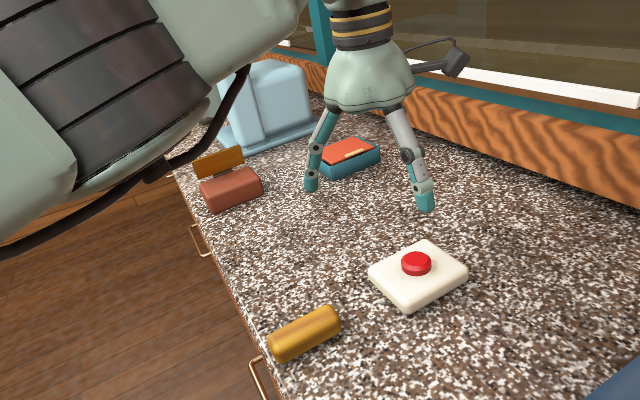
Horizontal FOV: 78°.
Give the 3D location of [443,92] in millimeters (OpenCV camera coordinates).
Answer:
(289, -252, 925)

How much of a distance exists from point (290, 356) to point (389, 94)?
13.67 inches

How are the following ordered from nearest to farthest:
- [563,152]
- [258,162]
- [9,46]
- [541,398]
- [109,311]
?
[9,46], [541,398], [563,152], [258,162], [109,311]

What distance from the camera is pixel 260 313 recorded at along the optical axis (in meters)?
0.604

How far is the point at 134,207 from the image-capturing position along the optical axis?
3116 mm

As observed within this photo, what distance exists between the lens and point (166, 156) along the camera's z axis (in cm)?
127.1

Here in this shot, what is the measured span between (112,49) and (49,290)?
2769 millimetres

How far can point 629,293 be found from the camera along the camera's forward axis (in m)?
0.516

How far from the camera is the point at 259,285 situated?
65.9 cm

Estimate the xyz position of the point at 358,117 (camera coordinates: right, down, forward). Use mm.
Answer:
(123, -263, 1260)

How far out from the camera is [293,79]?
113.5 cm

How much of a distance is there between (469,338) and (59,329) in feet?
7.355

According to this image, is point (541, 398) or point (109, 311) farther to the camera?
point (109, 311)

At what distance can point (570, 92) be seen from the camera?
0.612 meters

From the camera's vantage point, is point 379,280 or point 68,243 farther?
point 68,243

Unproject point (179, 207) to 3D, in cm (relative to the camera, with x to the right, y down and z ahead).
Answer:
(-106.0, 5.7, 298.0)

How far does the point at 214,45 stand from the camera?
0.588 feet

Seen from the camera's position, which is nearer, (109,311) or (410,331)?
(410,331)

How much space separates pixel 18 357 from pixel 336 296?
6.871ft

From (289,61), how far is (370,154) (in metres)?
0.840

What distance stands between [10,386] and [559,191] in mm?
2286

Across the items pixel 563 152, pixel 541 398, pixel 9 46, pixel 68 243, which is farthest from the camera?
pixel 68 243

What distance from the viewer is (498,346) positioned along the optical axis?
0.485 metres
